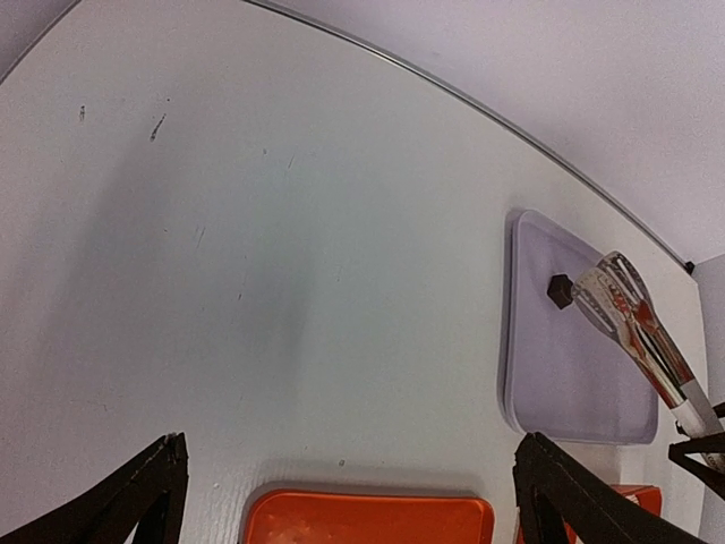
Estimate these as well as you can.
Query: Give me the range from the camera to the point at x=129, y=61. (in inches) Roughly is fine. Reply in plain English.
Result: Relative to the camera, the point at x=129, y=61 sits at a depth of 10 inches.
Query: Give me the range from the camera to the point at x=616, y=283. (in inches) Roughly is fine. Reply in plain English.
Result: Relative to the camera, the point at x=616, y=283 sits at a depth of 11 inches.
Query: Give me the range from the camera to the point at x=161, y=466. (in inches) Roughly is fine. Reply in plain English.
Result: Relative to the camera, the point at x=161, y=466 sits at a depth of 3 inches.
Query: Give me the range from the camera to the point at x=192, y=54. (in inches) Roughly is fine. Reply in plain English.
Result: Relative to the camera, the point at x=192, y=54 sits at a depth of 11 inches.
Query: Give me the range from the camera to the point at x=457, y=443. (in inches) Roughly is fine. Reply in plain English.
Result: Relative to the camera, the point at x=457, y=443 sits at a depth of 10 inches.
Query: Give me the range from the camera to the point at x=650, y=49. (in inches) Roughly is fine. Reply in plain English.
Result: Relative to the camera, the point at x=650, y=49 sits at a depth of 12 inches.
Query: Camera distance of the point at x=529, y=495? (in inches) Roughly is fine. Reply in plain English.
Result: In this image, the depth of the point at x=529, y=495 is roughly 3 inches.
